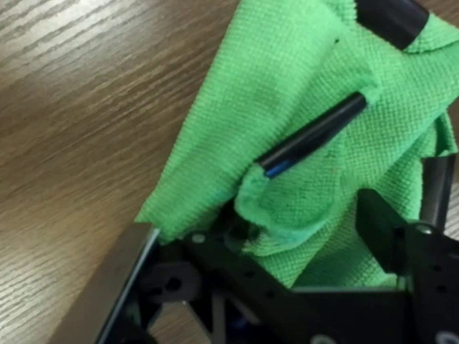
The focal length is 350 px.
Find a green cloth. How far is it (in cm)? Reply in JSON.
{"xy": [245, 96], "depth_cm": 14.1}
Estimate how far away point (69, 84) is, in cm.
14.4
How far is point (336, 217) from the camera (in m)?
0.16
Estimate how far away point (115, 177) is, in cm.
15.7
